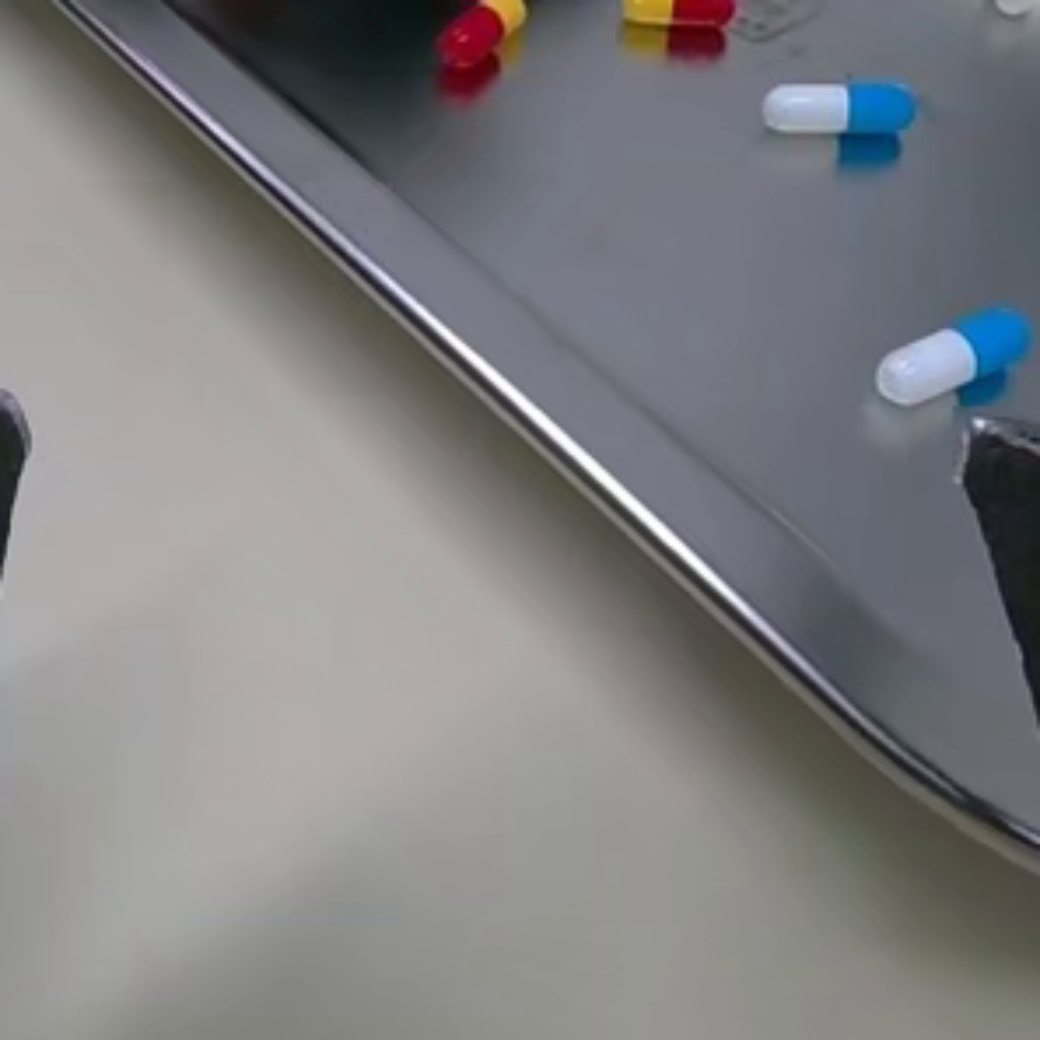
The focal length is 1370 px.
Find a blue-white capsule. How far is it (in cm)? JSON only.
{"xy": [800, 106], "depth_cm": 21.0}
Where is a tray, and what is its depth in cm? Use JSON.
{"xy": [677, 288], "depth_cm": 18.4}
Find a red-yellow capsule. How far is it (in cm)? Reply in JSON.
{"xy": [474, 36], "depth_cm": 22.2}
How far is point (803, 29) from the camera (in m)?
0.233
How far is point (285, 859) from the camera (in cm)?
12.7
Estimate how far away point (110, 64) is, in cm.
22.1
